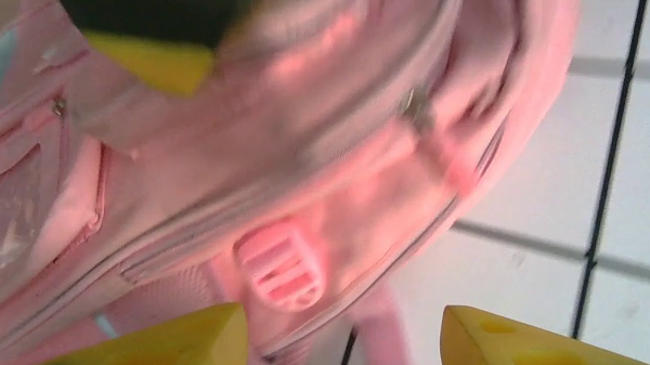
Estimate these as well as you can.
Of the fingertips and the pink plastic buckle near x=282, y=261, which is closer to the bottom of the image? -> The fingertips are closer to the bottom edge than the pink plastic buckle near x=282, y=261.
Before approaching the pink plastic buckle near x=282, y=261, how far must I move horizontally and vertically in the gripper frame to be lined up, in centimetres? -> Shift 2.4 centimetres to the left and 3.7 centimetres down.
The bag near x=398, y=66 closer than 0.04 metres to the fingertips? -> no
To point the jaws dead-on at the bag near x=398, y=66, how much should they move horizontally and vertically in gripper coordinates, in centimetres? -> To center the bag near x=398, y=66 on the tool axis, the gripper moves 1.9 centimetres to the right and 3.8 centimetres up.
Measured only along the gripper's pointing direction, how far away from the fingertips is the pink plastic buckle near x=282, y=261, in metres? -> I'd say 0.070 metres.
